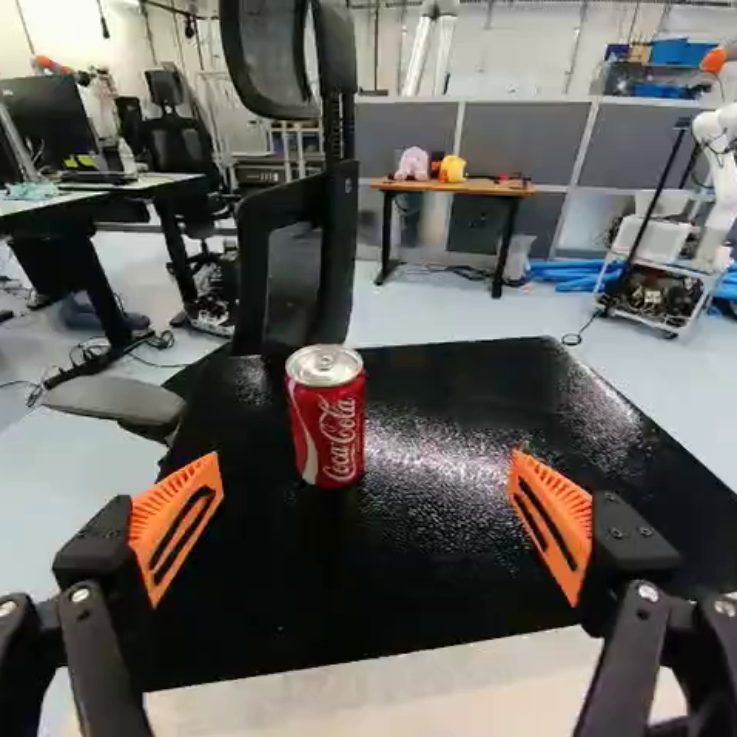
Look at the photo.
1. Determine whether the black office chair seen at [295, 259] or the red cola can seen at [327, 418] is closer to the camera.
red cola can
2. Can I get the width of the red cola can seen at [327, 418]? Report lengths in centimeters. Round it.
6
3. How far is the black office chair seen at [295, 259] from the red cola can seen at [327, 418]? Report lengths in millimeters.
401
